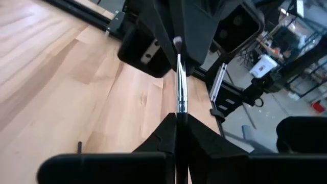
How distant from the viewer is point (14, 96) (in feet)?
0.872

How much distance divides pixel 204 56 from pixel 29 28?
472 millimetres

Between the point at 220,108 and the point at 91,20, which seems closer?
the point at 91,20

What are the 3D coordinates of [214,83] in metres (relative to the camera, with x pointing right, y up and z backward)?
(0.187, 0.038, -0.630)

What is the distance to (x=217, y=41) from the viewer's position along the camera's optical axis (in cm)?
18.0

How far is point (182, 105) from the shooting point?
0.090 meters

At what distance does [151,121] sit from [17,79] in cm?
26.2

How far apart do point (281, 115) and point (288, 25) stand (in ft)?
7.912

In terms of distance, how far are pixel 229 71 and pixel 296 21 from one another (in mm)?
2169

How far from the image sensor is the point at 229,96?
0.729 metres

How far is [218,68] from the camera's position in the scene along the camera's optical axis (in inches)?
24.95

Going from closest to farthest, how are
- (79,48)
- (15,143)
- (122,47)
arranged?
1. (122,47)
2. (15,143)
3. (79,48)

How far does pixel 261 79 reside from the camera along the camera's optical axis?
70.2cm

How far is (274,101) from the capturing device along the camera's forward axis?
142.94 inches

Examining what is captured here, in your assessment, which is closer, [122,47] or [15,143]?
[122,47]

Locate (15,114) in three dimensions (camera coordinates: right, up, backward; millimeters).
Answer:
(-227, -32, -250)

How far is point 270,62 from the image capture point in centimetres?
399.1
